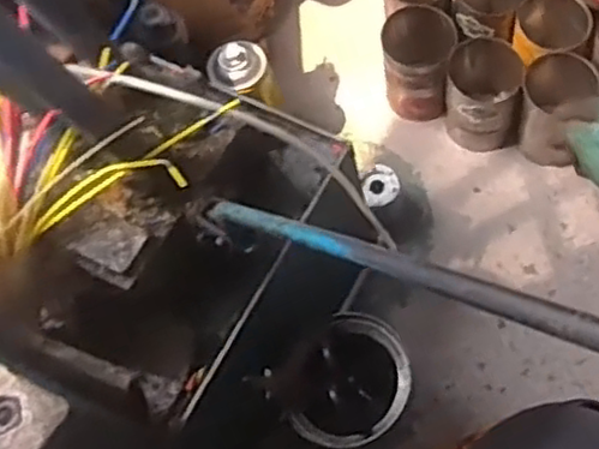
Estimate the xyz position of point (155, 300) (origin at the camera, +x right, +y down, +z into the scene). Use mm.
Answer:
(-103, 56, 643)

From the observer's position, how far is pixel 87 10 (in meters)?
0.921

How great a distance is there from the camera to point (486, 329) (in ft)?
2.935

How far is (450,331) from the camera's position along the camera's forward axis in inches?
35.34

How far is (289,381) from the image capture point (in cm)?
76.5

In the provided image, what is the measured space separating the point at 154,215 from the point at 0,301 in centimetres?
11.2

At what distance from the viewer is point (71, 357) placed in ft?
1.911

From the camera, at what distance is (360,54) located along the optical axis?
41.15 inches

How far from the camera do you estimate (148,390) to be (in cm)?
66.5

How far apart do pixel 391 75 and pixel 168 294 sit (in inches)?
17.60

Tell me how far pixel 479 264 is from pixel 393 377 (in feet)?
0.711

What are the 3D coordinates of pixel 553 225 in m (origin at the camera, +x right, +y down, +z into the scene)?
(0.317, 0.003, 0.932)

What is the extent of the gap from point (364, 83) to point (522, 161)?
24.0 cm

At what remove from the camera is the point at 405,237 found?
93.3 cm

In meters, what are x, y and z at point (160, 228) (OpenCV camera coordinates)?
(-0.097, 0.001, 0.617)

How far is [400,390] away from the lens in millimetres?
739

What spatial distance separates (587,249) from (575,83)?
0.680 feet
